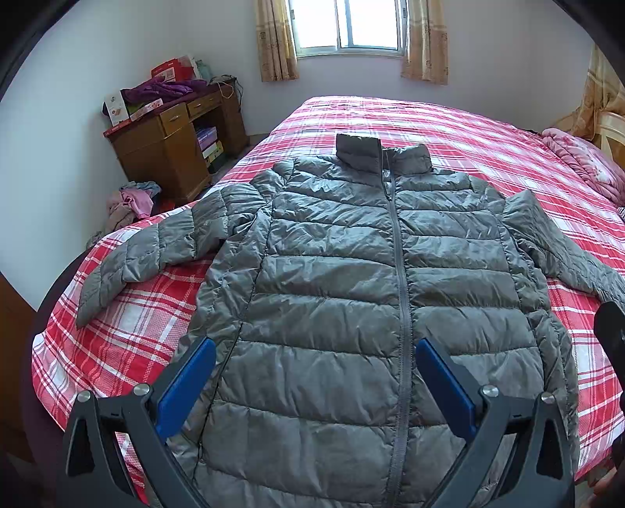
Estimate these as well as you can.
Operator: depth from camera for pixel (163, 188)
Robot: Around 135.9 cm.
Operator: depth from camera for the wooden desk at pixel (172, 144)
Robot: Around 116.1 cm.
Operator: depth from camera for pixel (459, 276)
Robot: Around 23.8 cm.
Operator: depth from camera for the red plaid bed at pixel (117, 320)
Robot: Around 25.6 cm.
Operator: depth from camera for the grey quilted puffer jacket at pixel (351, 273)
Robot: Around 26.1 cm.
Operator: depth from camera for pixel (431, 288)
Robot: Around 23.4 cm.
